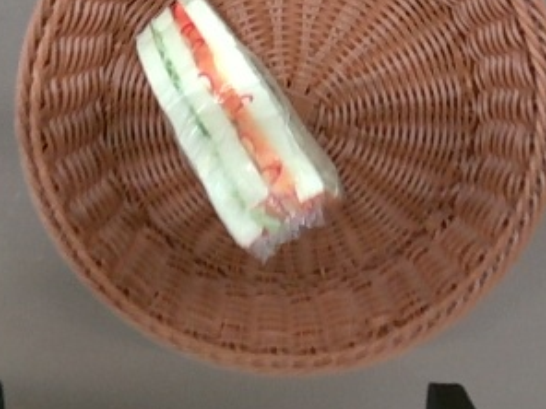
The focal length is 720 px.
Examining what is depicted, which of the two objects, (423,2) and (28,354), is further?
(28,354)

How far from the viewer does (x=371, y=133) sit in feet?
1.389

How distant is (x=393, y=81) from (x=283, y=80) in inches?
2.53

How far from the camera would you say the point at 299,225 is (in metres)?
0.324

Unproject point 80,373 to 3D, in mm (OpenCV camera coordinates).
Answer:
(-131, 114, 492)

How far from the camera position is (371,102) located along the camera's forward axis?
41.9 cm

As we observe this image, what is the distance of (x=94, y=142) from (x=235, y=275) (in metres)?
0.119

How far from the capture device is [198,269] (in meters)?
0.450

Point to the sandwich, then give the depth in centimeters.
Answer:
[233, 122], 33.8 centimeters

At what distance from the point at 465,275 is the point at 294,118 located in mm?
142

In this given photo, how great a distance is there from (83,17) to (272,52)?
105mm

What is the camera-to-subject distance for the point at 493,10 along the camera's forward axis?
374 mm

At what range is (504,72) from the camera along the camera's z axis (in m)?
0.392

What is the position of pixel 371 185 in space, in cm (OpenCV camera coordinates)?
(6.0, -1.2, 43.4)

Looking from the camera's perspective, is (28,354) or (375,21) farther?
(28,354)

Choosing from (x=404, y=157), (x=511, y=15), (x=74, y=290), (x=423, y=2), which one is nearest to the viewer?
(x=511, y=15)

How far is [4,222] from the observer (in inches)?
18.07

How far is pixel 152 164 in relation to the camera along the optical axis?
43.3 centimetres
